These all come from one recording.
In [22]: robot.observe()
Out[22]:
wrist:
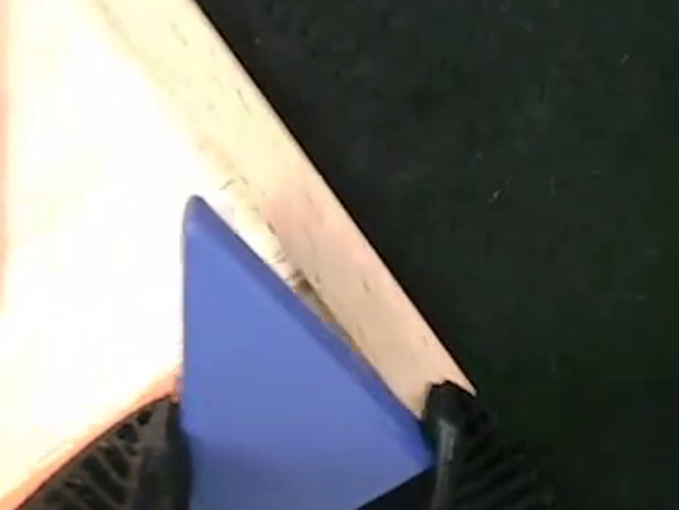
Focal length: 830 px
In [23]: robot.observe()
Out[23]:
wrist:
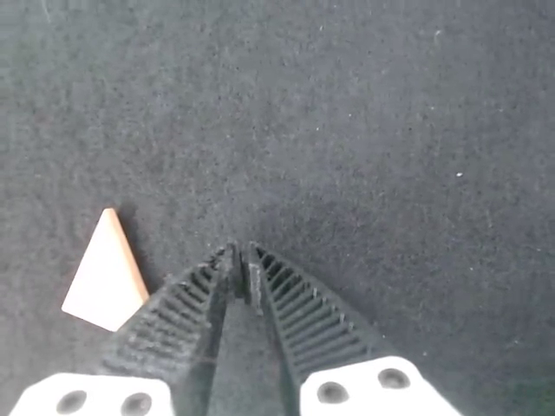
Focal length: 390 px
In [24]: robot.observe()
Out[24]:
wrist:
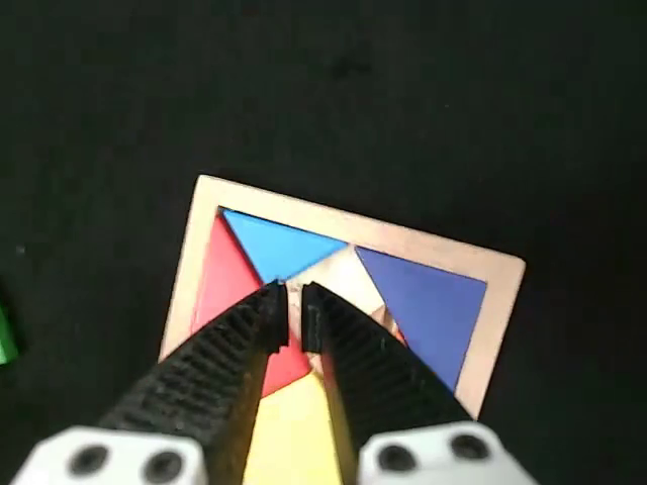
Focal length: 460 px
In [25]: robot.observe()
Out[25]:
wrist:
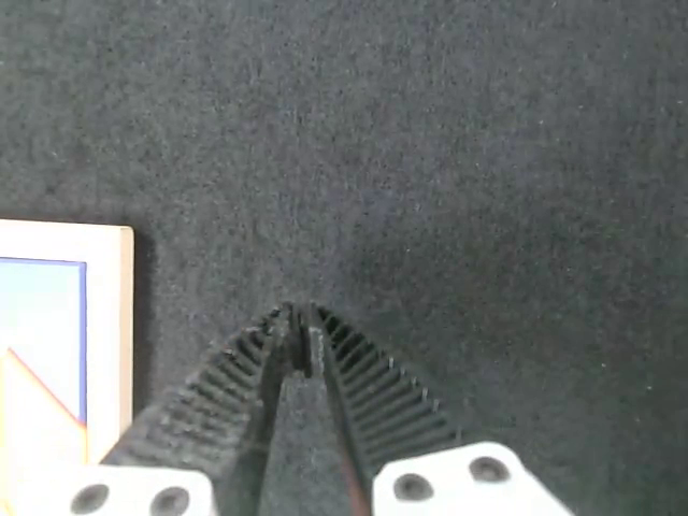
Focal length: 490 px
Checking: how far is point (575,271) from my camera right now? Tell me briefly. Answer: Estimated at 14.4 cm.
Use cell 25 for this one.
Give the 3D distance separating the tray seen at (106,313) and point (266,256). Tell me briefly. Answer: Somewhere around 5.2 cm.
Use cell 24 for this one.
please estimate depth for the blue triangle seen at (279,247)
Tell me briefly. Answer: Roughly 17.6 cm.
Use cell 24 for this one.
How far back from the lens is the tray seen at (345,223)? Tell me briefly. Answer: 17.2 cm from the camera.
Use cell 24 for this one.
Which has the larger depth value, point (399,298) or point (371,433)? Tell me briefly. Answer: It's point (399,298).
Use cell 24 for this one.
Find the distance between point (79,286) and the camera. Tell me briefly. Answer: About 19.5 cm from the camera.
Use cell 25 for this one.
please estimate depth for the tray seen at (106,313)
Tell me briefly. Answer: It's roughly 15.0 cm from the lens.
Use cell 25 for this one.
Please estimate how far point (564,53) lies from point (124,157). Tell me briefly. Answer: About 13.4 cm apart.
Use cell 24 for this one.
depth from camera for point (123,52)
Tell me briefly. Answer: Somewhere near 18.3 cm.
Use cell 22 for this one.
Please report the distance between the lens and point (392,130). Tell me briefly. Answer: The depth is 13.2 cm.
